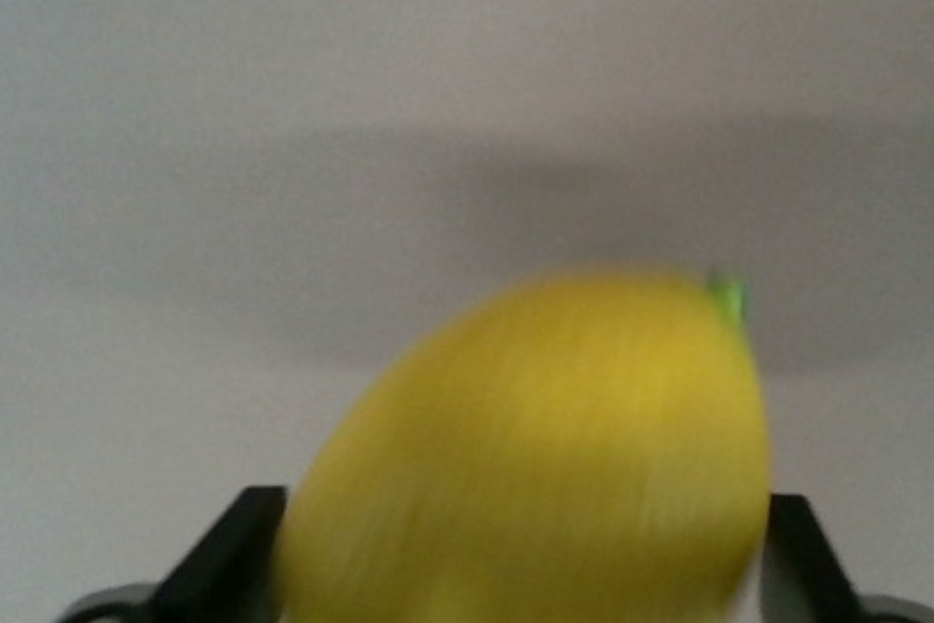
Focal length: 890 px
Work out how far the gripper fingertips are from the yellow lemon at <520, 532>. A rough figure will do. ~2 in
